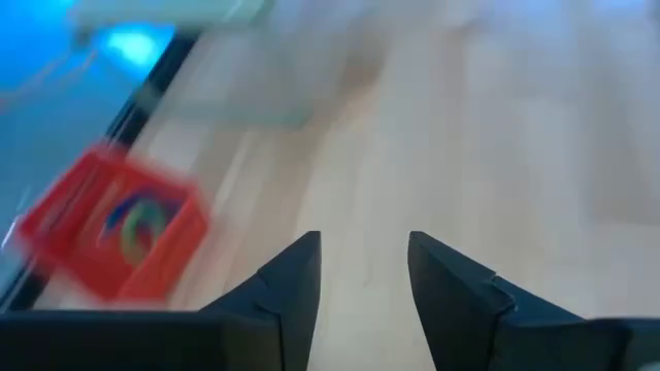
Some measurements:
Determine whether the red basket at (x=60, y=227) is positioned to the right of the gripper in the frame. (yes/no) No.
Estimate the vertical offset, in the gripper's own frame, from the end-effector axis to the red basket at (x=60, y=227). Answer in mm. 91 down
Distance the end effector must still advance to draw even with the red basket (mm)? 195
